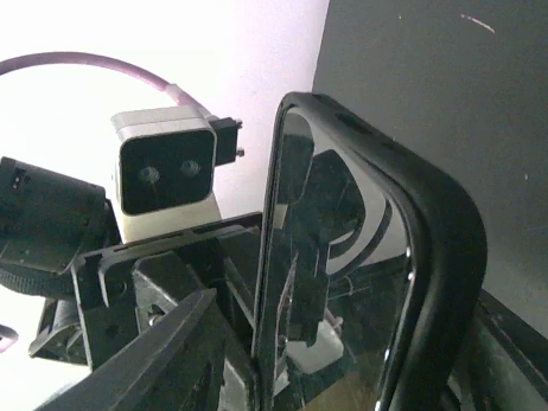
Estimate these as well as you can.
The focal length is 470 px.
**how should u move the fingers to reach the black phone (side, height, depth)**
1.1 cm right / 3.0 cm up / 1.5 cm back

